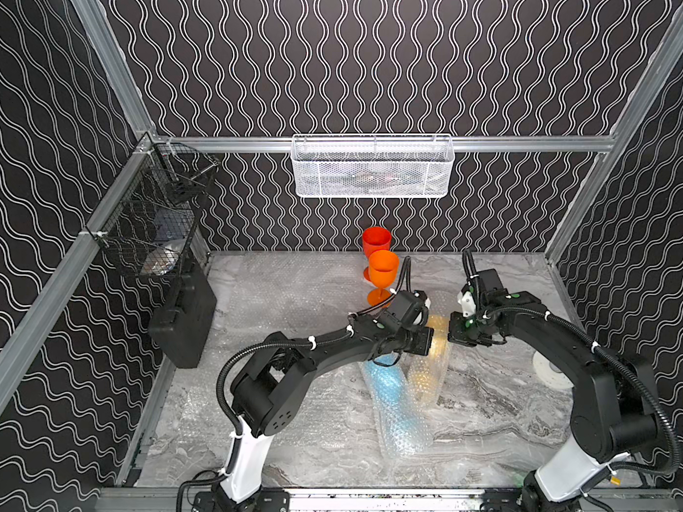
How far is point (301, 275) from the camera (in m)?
1.164
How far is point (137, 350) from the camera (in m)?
0.922
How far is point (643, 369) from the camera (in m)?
0.480
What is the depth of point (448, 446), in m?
0.852
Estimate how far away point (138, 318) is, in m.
0.911
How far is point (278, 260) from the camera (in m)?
1.208
